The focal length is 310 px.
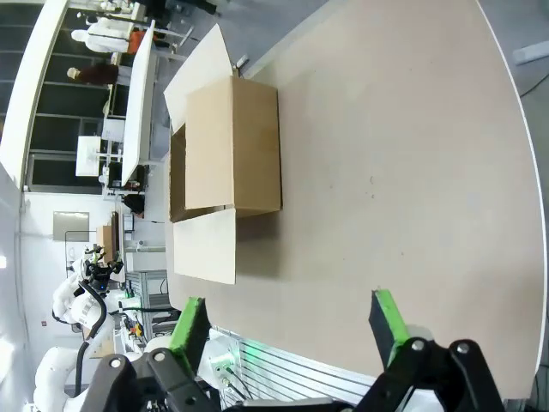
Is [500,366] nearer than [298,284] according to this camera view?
Yes

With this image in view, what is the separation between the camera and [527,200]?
24.5cm

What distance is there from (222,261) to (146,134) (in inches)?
58.82

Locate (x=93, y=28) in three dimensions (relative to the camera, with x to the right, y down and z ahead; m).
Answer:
(-2.847, -2.882, 3.678)

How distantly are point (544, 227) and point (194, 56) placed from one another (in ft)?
2.354

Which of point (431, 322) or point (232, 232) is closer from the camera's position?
point (431, 322)

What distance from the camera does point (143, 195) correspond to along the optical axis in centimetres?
473.4

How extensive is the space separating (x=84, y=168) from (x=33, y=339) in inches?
135.91

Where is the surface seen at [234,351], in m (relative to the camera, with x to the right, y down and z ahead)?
(-0.136, 0.468, 0.977)

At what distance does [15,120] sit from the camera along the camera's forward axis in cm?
406.6

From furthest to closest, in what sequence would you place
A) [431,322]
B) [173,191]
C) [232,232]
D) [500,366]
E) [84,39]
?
[84,39] → [173,191] → [232,232] → [431,322] → [500,366]

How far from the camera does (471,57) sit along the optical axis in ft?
0.931

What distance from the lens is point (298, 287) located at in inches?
21.04

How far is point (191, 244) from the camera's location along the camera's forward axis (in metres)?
0.674

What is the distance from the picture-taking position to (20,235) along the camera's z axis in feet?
14.163

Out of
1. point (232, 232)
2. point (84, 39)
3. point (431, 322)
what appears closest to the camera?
point (431, 322)

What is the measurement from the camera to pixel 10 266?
3923mm

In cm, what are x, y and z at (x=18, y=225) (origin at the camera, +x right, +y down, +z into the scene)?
(-466.8, 22.7, 429.9)

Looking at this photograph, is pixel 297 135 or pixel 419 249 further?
pixel 297 135

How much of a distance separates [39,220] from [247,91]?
5.869 m

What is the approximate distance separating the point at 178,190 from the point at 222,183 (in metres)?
0.270

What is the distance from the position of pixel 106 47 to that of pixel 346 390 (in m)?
5.496

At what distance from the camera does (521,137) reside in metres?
0.246
